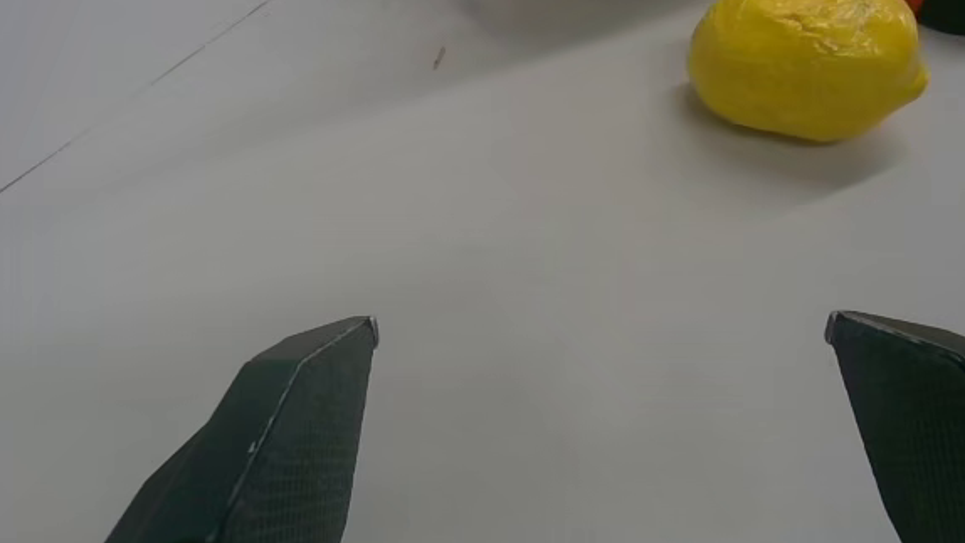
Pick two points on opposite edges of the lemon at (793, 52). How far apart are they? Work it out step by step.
Physical size ≈ 7.7 cm
Edges: (694, 34), (927, 77)
Size in pixels = √((927 − 694)² + (77 − 34)²) = 237 px
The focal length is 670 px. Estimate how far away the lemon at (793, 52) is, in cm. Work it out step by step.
Distance from the camera = focal length × physical size ÷ size in pixels = 670 × 7.7 ÷ 237 = 21.8 cm
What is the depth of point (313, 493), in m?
0.07
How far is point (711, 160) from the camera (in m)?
0.25
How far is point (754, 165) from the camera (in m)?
0.25
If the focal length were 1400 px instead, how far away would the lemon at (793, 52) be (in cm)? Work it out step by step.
Distance from the camera = focal length × physical size ÷ size in pixels = 1400 × 7.7 ÷ 237 = 45.5 cm
